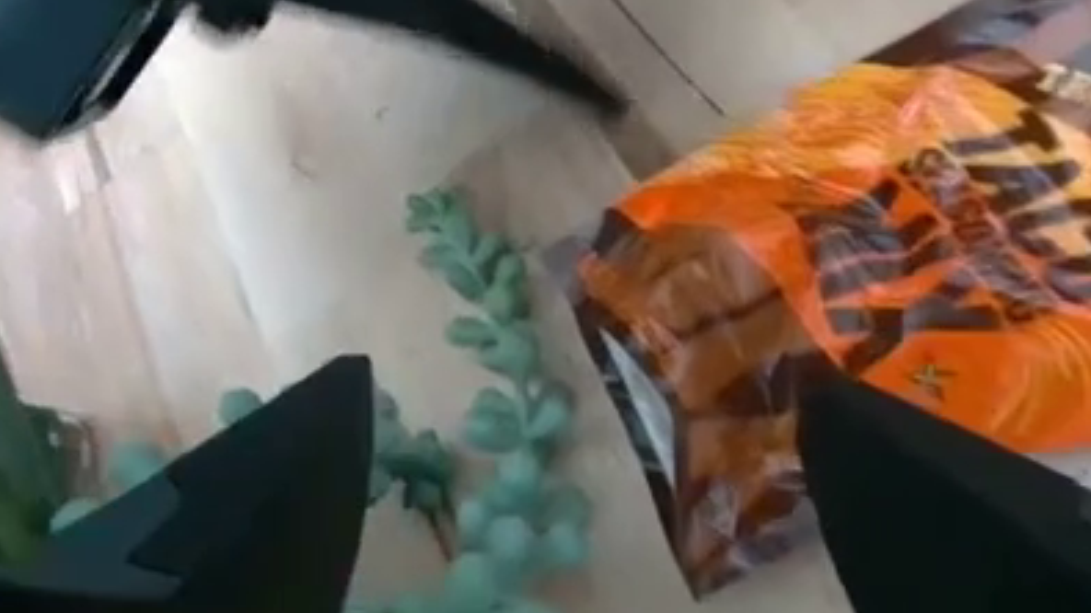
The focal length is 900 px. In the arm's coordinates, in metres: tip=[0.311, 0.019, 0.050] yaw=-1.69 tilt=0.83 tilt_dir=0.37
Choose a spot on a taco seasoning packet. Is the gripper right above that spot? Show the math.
Taco seasoning packet: at (1042, 225)
Going straight down, the gripper lands at: (685, 441)
Error right in the picture ≈ 0.056 m
Error up in the picture ≈ 0.033 m
Picture right, in the arm's axes = (cos(yaw), sin(yaw)) = (cos(-1.69), sin(-1.69)) = (-0.119, -0.993)
Picture up, in the arm's axes = (-sin(yaw), cos(yaw)) = (0.993, -0.119)
Move = error right * picture right + error up * picture up = 0.056 * (-0.119, -0.993) + 0.033 * (0.993, -0.119) = (0.026, -0.060) m
Goal = tip + move = (0.311, 0.019) + (0.026, -0.060) = (0.337, -0.041) m
Length of the move = sqrt(0.026^2 + (-0.060)^2) = 0.065 m
Lined up (within 0.02 m)? 0.065 >= 0.02, so no
